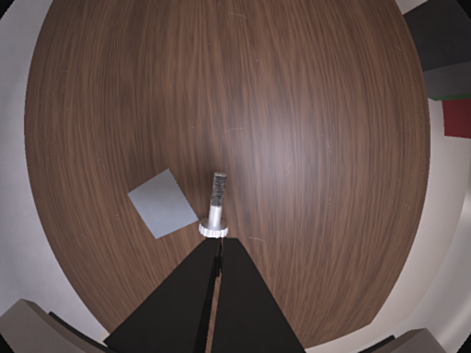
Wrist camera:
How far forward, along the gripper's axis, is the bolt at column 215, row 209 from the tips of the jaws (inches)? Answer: The bolt at column 215, row 209 is 3.7 in ahead.
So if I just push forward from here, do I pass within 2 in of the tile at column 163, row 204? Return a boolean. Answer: false
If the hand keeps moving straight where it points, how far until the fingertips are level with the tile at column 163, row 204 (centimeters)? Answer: Something like 11.6 cm.
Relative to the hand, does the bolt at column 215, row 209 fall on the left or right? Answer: That's left.
